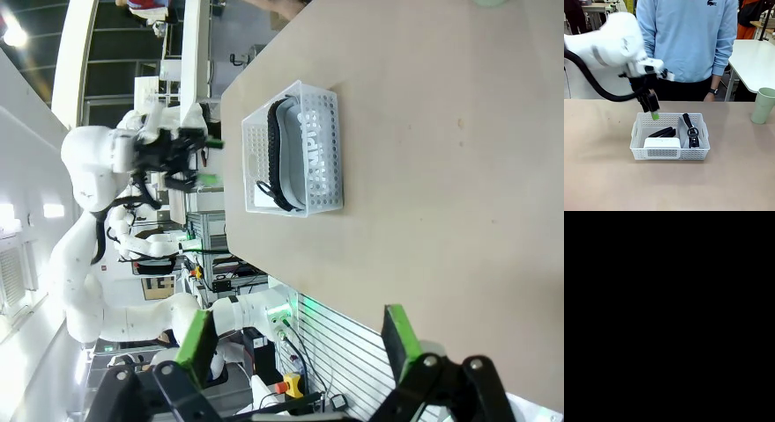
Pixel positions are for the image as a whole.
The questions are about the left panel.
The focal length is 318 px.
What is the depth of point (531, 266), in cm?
23.4
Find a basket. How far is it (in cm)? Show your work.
Pixel: (321, 149)
Edge pixels: (287, 87), (294, 216)
Size in pixels = sqrt((294 - 287)^2 + (216 - 87)^2) = 129 px
Physical size ≈ 21.3 cm
Depth = focal length * physical size / size in pixels = 318 * 21.3 / 129 = 52.5 cm
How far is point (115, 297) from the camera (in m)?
5.271
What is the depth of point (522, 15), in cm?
19.5
